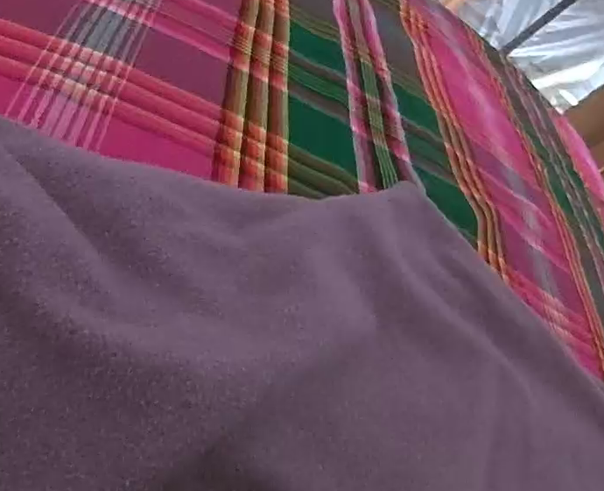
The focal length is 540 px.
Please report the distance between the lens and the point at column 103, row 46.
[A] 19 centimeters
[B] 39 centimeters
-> A
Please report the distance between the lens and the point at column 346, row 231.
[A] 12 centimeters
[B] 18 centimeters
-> B
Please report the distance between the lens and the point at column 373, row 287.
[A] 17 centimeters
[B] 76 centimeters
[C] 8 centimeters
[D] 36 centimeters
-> A
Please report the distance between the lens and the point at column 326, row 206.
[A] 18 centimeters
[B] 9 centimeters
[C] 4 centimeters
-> A
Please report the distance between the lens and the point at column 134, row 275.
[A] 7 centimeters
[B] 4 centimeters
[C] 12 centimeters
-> C
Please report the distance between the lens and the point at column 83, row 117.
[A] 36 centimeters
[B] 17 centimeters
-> B
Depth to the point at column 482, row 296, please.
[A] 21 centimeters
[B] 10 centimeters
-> A
